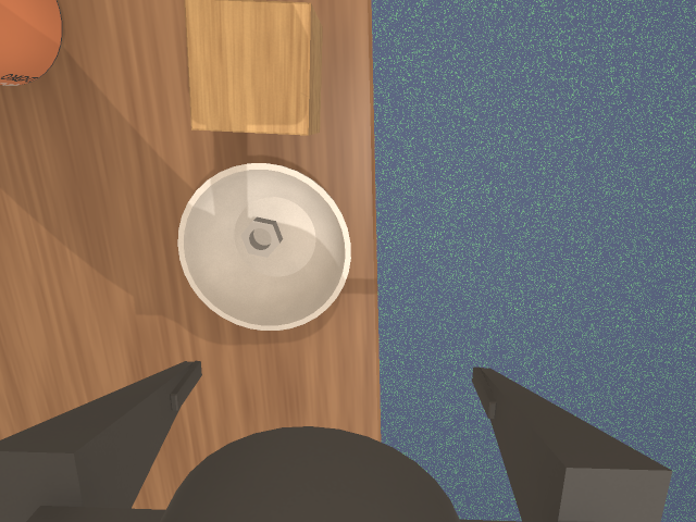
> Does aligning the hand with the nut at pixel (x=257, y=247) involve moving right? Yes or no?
No
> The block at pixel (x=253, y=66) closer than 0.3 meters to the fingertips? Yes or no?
Yes
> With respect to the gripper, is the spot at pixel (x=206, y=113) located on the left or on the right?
Left
